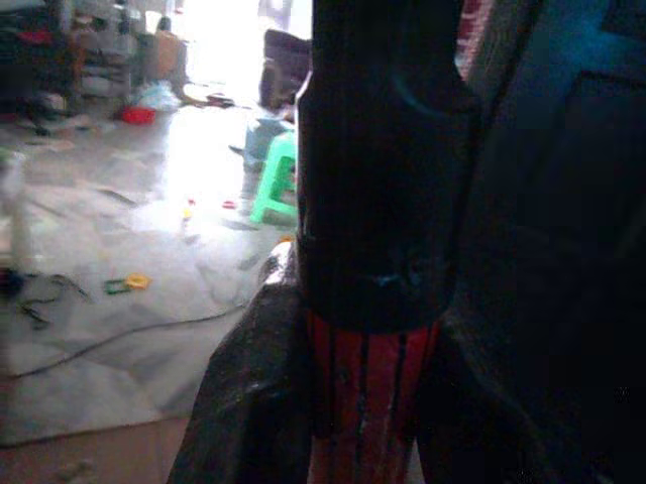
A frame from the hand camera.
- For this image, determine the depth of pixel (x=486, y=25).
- It's 82.1cm away.
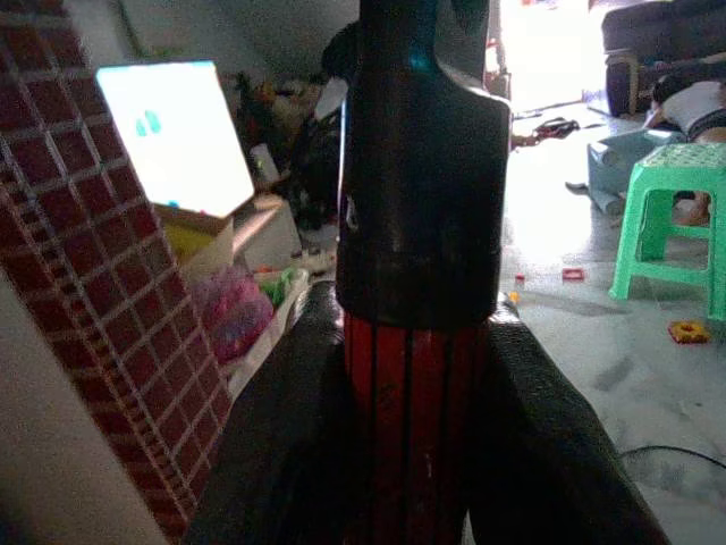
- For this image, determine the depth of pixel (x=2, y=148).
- It's 40.9cm away.
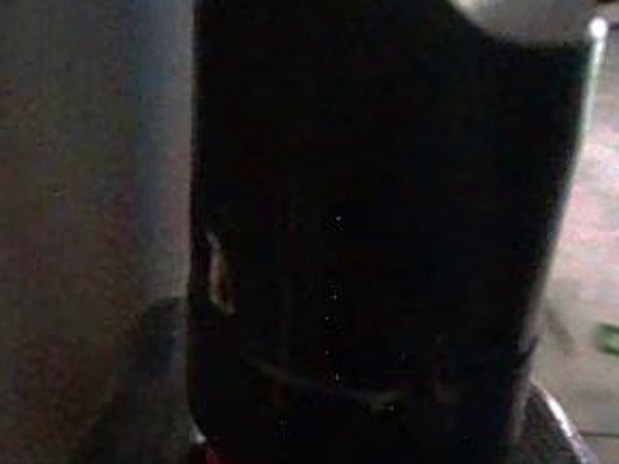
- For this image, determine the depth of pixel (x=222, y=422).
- It's 6.0cm away.
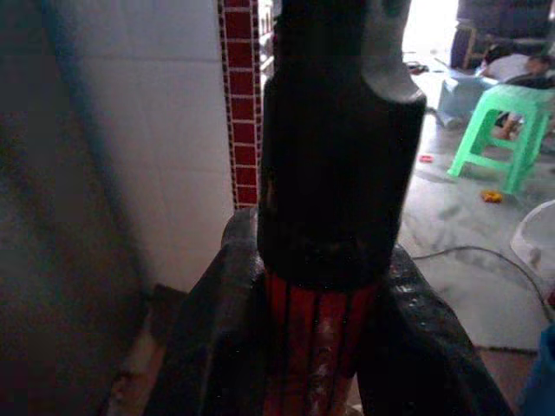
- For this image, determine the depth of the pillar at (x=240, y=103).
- It's 67.3cm away.
